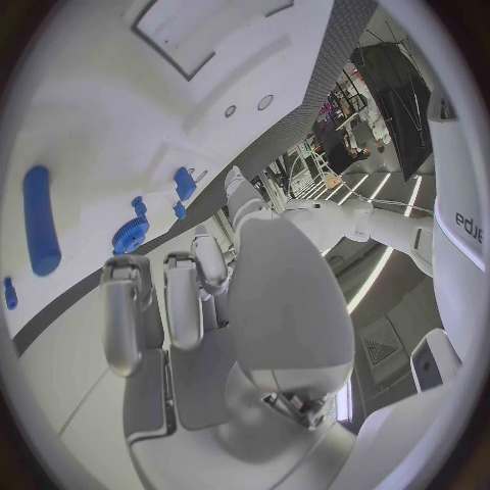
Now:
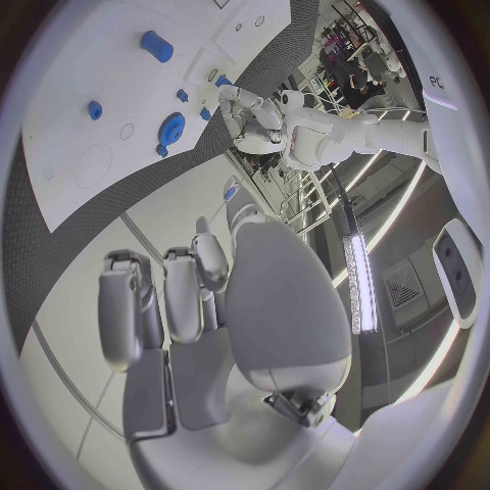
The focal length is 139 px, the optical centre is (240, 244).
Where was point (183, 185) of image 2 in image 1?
hidden
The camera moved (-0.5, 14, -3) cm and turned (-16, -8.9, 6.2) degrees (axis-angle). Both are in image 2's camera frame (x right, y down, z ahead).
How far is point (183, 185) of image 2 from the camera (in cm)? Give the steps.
In image 1: hidden, so can't triangulate
Depth by eye ≈ 110.9 cm
